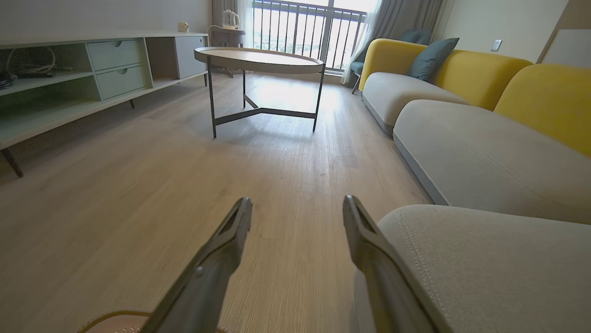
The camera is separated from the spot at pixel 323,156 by 1.336 m.
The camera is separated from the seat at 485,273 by 0.293 m.
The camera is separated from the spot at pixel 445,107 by 1.194 m.
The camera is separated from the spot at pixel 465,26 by 2.274 m.
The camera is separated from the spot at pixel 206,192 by 0.958 m.
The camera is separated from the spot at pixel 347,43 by 3.322 m.
